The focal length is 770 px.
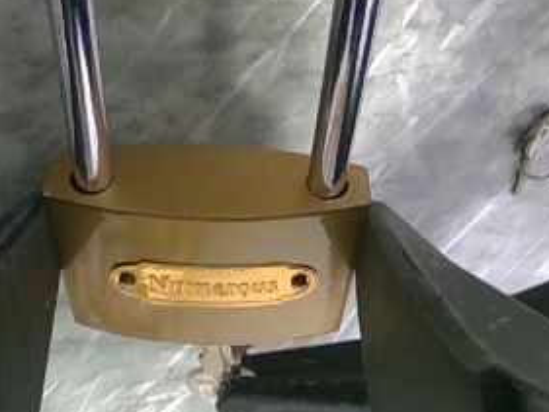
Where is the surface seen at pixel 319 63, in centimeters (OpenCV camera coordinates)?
(1.0, -3.3, 17.5)

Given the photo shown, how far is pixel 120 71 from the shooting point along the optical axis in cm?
14.0

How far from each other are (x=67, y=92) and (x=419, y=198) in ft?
0.52

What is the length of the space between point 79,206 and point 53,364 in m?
0.07

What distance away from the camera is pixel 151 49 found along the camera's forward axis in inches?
5.55

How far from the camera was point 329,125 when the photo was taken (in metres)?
0.13

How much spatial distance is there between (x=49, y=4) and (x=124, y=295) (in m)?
0.06

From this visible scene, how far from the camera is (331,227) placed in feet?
0.46

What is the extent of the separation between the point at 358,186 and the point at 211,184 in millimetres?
27

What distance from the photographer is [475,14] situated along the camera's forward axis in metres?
0.20

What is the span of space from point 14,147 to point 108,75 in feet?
0.07

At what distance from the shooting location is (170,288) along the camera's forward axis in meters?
0.14

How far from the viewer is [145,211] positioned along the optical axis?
0.13m

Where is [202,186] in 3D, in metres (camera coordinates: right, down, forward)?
(-0.013, -0.004, 0.138)

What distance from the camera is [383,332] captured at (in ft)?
0.38

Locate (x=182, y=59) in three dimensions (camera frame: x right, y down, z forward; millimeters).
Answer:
(-18, -29, 148)

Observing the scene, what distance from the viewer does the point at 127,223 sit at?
0.13m

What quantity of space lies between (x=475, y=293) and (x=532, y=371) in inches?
1.07
